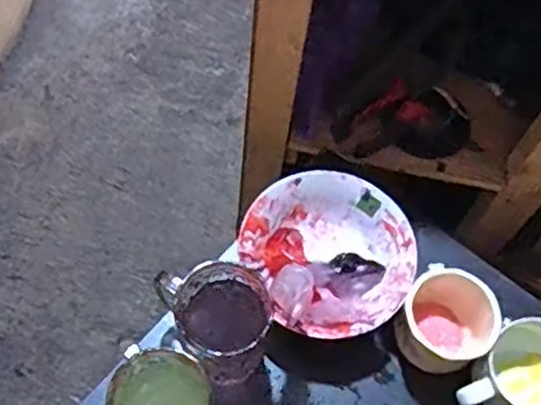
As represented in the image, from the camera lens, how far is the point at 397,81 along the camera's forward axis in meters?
0.782

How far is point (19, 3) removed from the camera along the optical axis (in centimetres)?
166.1

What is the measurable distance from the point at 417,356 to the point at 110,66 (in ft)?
4.087

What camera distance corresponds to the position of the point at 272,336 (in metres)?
0.625

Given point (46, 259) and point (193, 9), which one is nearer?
point (46, 259)

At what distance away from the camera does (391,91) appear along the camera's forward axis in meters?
0.781

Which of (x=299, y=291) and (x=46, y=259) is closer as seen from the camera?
(x=299, y=291)

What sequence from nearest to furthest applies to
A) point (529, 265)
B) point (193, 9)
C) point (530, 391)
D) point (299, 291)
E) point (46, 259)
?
point (299, 291)
point (530, 391)
point (529, 265)
point (46, 259)
point (193, 9)

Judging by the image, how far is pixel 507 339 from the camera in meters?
0.630

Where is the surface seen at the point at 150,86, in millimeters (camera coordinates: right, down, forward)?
(-282, -272, 1623)

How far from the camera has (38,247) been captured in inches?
56.03

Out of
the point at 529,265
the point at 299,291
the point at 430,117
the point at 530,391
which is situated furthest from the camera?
the point at 529,265

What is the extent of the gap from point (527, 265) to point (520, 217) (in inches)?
5.64

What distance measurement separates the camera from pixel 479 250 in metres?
0.871

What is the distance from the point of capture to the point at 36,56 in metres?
1.631

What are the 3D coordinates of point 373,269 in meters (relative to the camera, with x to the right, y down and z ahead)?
(0.095, 0.062, 0.643)

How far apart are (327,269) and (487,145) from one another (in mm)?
276

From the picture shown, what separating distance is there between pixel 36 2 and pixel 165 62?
0.374 meters

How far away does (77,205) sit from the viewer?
149.1 cm

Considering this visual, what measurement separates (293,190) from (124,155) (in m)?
0.959

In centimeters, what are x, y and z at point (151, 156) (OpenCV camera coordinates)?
(-26.6, -10.3, 154.1)

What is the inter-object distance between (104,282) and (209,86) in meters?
0.523

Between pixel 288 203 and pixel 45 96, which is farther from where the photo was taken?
pixel 45 96
